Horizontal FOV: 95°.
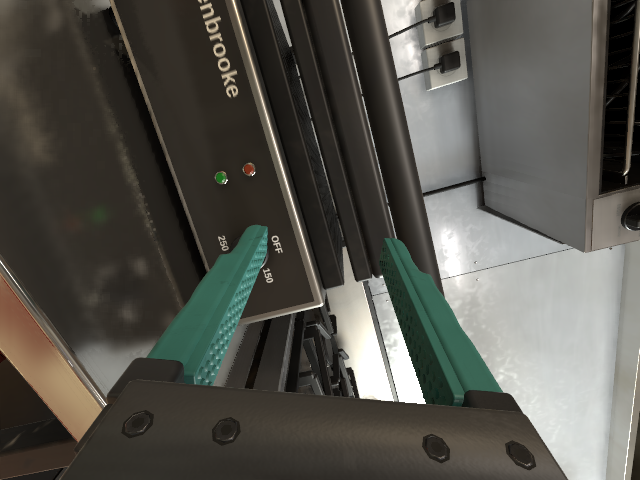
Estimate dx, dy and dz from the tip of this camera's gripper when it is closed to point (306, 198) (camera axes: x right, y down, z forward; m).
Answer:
(-0.017, -0.047, 0.142)

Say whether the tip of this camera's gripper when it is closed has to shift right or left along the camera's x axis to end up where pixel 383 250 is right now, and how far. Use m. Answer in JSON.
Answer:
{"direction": "right", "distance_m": 0.032}

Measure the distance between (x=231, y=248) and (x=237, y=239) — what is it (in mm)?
12

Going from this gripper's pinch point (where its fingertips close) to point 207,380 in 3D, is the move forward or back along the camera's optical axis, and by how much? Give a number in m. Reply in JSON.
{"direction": "back", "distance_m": 0.086}

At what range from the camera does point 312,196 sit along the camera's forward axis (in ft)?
1.015

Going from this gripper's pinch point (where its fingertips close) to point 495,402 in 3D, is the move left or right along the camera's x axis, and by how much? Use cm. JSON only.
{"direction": "right", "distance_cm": 4.0}

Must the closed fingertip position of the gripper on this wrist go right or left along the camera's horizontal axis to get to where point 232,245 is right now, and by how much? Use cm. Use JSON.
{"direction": "left", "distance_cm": 9.2}

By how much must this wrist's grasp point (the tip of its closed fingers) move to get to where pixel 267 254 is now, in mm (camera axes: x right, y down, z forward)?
(-56, 12, 131)

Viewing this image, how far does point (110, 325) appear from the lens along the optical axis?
0.209 meters

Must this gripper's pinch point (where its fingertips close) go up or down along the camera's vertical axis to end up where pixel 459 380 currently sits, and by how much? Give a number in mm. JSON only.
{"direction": "down", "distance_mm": 35}

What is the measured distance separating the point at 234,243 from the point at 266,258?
0.036 m

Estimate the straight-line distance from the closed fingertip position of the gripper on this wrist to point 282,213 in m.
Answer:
0.140

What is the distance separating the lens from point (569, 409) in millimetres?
1084

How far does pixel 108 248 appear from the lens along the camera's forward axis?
225mm

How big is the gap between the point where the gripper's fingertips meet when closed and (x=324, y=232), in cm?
14.8

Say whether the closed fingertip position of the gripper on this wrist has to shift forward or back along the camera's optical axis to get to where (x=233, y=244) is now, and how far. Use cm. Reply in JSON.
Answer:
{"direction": "forward", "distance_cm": 13.1}

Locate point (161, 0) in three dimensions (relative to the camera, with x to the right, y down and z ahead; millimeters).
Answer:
(-145, -219, 269)

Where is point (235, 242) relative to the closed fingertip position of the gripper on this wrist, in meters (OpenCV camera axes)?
(-0.088, 0.000, 0.130)

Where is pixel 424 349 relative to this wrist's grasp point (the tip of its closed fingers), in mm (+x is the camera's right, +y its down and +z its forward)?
(31, 32, -73)
